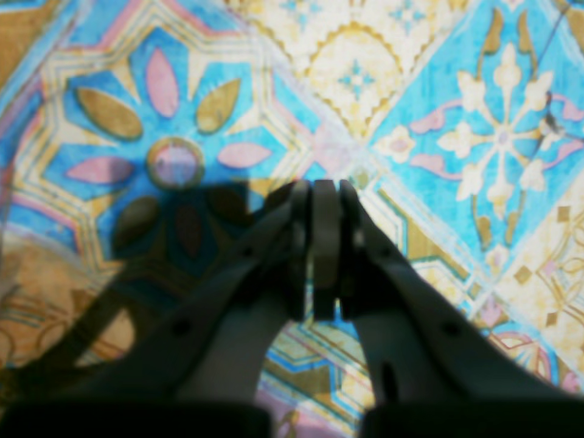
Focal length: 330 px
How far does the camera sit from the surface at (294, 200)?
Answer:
9.7 cm
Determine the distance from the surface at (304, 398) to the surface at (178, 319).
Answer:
9.1 cm
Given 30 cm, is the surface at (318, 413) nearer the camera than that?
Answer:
Yes
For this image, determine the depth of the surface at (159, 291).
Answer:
11.6 cm
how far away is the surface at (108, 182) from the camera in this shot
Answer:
10.7 cm
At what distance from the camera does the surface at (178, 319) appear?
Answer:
6.7 cm
